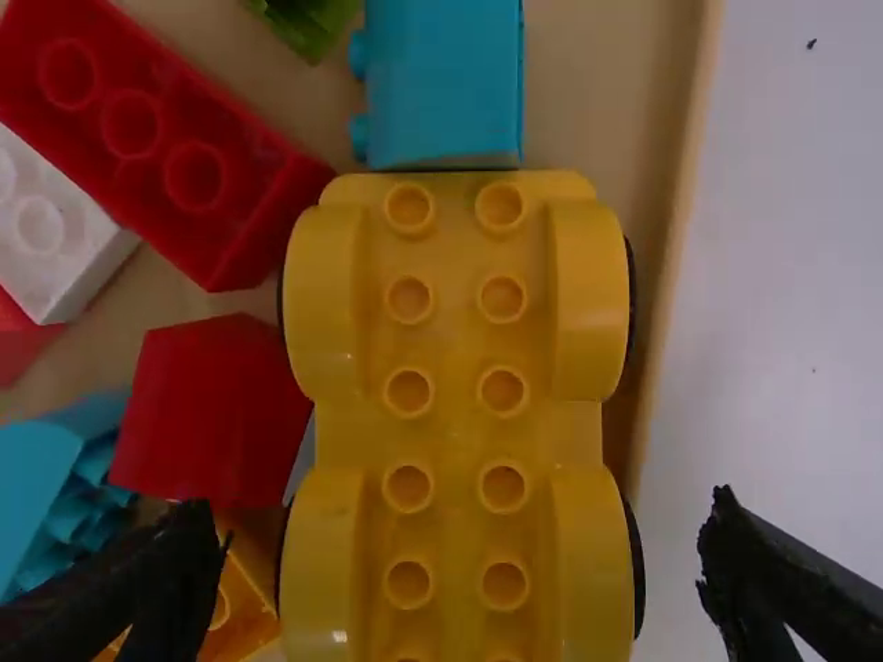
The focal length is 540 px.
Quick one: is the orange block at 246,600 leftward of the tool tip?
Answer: yes
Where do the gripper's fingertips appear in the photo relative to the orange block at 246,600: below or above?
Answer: In the photo, the gripper's fingertips are above the orange block at 246,600.
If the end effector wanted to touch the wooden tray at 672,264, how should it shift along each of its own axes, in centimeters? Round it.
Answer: Using the gripper's own axes, the move from the fingertips to the wooden tray at 672,264 is 4 centimeters to the right, 4 centimeters up and 3 centimeters forward.
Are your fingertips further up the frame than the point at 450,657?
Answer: Yes.
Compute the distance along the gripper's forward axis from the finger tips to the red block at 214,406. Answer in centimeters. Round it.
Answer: Along where the gripper points, the separation between its tips and the red block at 214,406 is 1 centimeter.
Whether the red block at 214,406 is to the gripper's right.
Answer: no
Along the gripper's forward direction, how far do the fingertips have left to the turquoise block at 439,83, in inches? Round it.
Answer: The approach depth from the fingertips to the turquoise block at 439,83 is about 1 inch.
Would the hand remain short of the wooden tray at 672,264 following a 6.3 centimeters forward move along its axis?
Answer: no
